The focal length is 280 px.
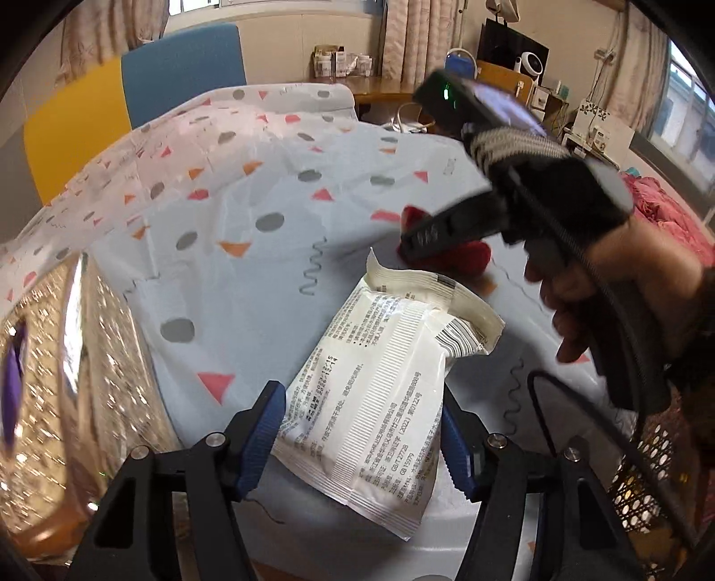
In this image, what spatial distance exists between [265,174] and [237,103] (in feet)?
1.329

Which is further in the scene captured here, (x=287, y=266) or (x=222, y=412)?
(x=287, y=266)

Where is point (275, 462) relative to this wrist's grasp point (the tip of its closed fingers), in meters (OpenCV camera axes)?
(-0.047, 0.054, 0.010)

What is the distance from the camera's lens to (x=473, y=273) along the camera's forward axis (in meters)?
0.230

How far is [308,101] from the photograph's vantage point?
52.9 centimetres

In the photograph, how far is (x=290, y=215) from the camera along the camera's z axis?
276 millimetres

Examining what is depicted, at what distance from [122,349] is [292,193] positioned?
0.253 meters

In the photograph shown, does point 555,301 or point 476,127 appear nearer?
point 476,127

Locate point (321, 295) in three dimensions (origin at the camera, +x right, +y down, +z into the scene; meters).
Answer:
(-0.027, -0.014, 0.216)

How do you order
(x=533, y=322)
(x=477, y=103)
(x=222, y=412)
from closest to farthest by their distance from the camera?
(x=477, y=103), (x=222, y=412), (x=533, y=322)

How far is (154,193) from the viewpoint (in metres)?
0.323

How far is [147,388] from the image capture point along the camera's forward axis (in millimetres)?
129

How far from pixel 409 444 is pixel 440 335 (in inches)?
1.88

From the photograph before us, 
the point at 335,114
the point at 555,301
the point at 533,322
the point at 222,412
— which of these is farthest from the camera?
the point at 335,114

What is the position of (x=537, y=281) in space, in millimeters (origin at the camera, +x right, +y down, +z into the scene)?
(107, -18, 135)

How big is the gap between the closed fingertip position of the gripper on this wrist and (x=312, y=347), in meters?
0.066

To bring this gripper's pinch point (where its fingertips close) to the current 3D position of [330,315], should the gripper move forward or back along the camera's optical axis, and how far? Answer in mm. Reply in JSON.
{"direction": "forward", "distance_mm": 75}

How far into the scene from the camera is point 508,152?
0.287 ft

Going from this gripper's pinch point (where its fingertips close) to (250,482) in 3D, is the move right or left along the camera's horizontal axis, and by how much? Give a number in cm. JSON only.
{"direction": "left", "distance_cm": 3.1}

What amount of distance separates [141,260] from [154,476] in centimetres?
27.1

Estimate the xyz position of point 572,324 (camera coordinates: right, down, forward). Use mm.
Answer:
(119, 6, 115)

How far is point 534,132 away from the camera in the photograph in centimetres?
8.9

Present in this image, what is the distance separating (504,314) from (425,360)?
14.3 cm

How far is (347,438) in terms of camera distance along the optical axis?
0.108 m

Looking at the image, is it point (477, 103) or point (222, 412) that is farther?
point (222, 412)

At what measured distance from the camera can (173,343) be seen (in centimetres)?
18.1

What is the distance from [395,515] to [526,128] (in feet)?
0.613
